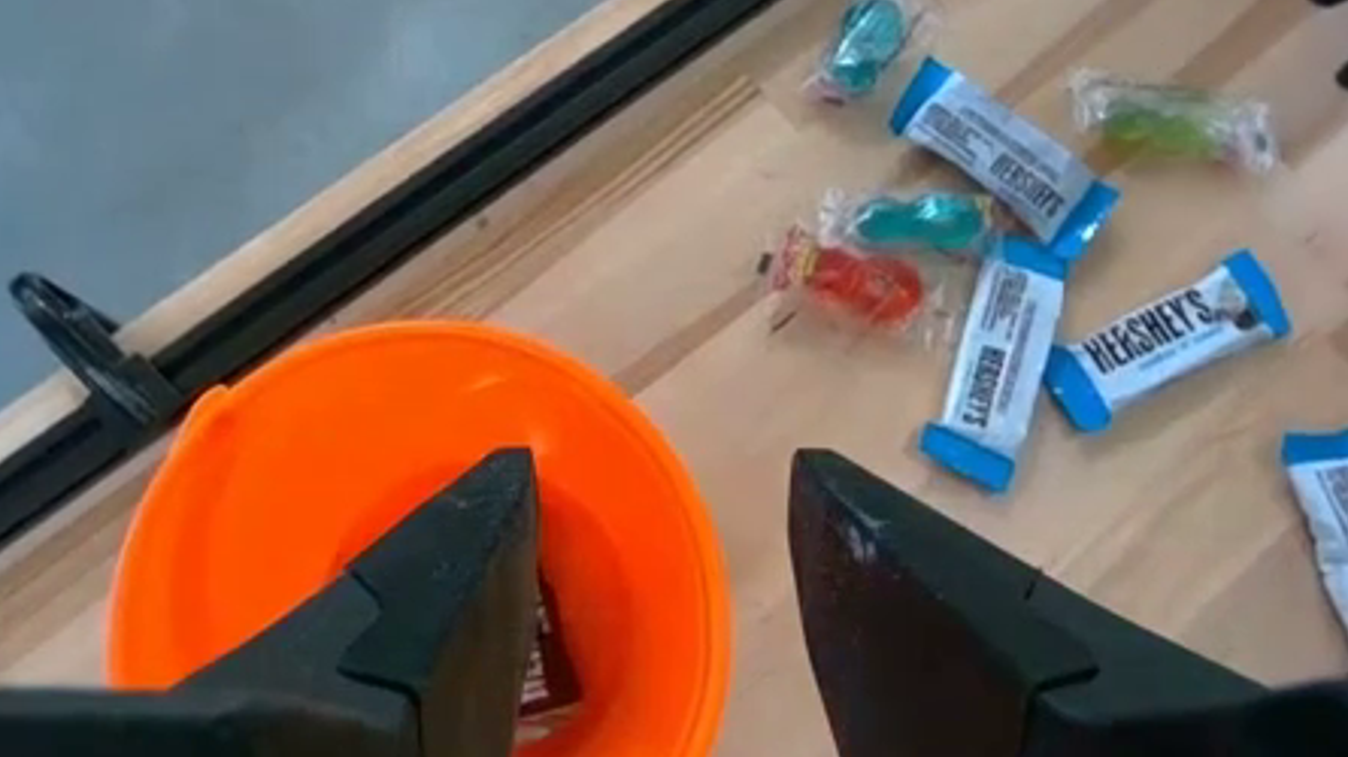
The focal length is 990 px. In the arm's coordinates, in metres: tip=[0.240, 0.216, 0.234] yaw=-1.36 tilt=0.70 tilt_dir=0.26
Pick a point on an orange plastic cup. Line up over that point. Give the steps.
Orange plastic cup: pixel (319, 446)
Where the gripper would land: (654, 605)
Gap right in the image ≈ -0.090 m
Gap up in the image ≈ 0.043 m
Image right, in the arm's axes = (cos(yaw), sin(yaw)) = (cos(-1.36), sin(-1.36)) = (0.209, -0.978)
Image up, in the arm's axes = (-sin(yaw), cos(yaw)) = (0.978, 0.209)
Move = gap right × image right + gap up × image up = -0.090 × (0.209, -0.978) + 0.043 × (0.978, 0.209) = (0.023, 0.097) m
New position = tip + move = (0.240, 0.216) + (0.023, 0.097) = (0.263, 0.313) m
Length of the move = √(0.023² + 0.097²) = 0.100 m
Lined up before moving (within 0.02 m)? 0.100 ≥ 0.02, so no
